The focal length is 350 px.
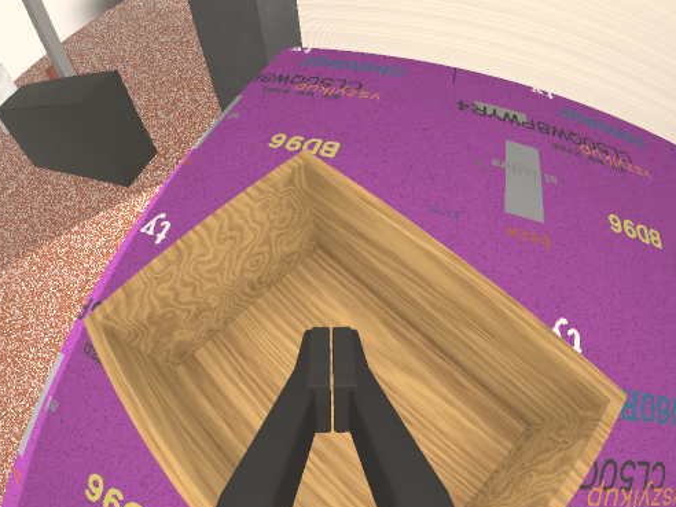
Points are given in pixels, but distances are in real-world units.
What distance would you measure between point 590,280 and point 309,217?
227 millimetres

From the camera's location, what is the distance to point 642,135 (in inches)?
13.32

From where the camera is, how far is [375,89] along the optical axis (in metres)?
0.379

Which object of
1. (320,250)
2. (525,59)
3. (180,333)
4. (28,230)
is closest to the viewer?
(180,333)

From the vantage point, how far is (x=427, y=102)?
14.26 inches

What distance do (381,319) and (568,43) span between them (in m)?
0.481

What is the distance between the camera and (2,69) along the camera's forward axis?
1340 millimetres

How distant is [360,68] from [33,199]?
66.70 inches

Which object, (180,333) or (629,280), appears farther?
(629,280)

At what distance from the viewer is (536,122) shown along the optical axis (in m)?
0.342

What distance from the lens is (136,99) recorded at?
1.579 meters

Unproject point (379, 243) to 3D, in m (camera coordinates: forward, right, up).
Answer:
(0.182, 0.022, 0.005)

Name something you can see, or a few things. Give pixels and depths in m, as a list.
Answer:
- bin [414, 323]: 0.215 m

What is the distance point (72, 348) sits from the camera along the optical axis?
22.4 centimetres

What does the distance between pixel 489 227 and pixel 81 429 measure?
35.5 cm

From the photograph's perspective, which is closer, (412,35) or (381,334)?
(381,334)

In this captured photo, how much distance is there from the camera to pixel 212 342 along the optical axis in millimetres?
224

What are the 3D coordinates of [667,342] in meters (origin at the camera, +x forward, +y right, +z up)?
(0.196, 0.275, -0.075)
